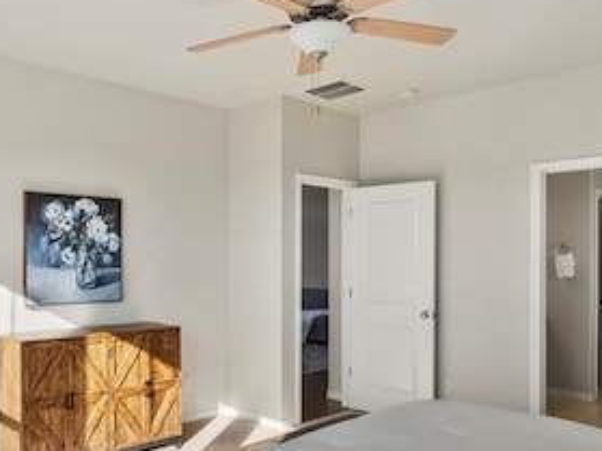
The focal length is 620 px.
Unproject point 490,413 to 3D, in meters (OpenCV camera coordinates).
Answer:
(0.83, 0.86, 2.97)

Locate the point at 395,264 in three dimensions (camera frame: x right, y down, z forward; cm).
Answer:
(75, 34, 546)

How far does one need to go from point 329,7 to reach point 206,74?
1799 millimetres

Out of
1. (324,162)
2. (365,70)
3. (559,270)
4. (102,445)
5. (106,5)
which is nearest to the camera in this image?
(106,5)

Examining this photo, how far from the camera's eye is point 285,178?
5040 millimetres

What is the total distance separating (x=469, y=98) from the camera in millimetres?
5301

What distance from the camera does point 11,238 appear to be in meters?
3.75

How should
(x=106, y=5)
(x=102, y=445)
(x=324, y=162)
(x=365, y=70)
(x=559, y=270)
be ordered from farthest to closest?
(x=559, y=270) → (x=324, y=162) → (x=365, y=70) → (x=102, y=445) → (x=106, y=5)

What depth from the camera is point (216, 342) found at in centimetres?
514

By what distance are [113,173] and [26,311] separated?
3.99ft

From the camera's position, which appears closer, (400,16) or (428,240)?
(400,16)

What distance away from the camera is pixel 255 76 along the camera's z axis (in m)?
4.47

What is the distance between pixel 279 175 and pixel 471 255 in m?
1.65

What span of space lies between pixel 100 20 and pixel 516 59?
273 cm

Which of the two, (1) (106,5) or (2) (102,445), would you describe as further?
(2) (102,445)

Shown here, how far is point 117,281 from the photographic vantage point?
436cm

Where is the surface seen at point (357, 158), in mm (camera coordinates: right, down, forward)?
(459, -599, 5879)

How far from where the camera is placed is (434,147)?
547 cm

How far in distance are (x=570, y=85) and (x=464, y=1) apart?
1749 mm

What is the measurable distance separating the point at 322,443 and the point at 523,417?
106cm

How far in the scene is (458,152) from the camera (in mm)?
5342

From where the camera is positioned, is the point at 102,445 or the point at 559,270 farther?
the point at 559,270

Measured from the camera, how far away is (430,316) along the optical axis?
5241 mm
